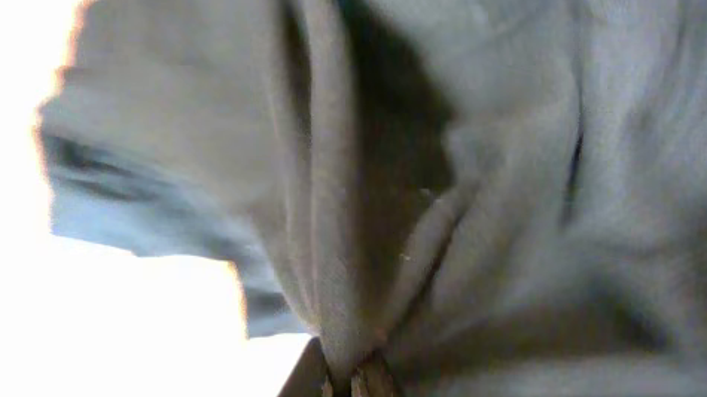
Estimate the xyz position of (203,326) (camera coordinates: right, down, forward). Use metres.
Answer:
(-0.118, 0.100, 0.376)

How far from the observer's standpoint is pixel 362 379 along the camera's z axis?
0.074m

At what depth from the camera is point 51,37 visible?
1.272ft

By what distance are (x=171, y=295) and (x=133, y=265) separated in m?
0.043

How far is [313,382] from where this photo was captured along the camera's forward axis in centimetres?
7.3

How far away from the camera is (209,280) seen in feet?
1.215

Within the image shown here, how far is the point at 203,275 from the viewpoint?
371 mm

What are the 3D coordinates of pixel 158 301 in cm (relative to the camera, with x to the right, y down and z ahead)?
(-15.8, 8.3, 38.8)

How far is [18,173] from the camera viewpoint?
427 mm

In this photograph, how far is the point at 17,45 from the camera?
404 millimetres

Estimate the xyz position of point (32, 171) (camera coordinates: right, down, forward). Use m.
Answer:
(-0.287, -0.024, 0.420)

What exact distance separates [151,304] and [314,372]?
1.178ft

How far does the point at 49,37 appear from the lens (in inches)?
15.27

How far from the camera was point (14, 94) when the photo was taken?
413 mm
